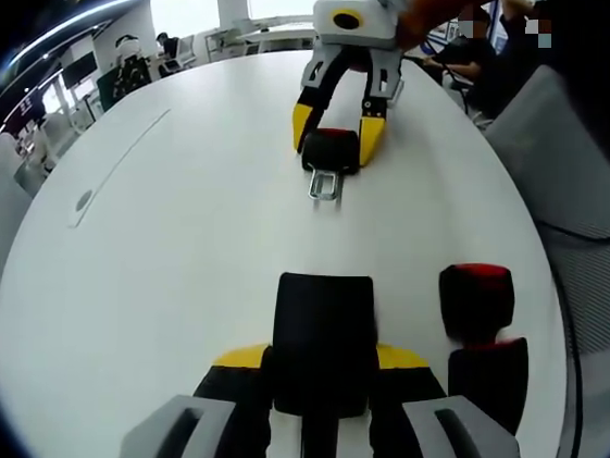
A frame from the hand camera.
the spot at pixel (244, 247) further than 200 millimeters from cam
No
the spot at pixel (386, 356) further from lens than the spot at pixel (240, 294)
No
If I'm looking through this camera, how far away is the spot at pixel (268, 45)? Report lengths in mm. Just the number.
1831
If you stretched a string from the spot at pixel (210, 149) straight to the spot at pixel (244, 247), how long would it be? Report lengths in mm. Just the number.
155
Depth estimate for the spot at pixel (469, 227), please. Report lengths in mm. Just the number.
169
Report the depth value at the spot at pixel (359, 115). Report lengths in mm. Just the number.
283
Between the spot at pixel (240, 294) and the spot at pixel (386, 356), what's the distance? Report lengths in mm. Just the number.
102
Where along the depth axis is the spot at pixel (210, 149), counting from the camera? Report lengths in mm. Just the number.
254
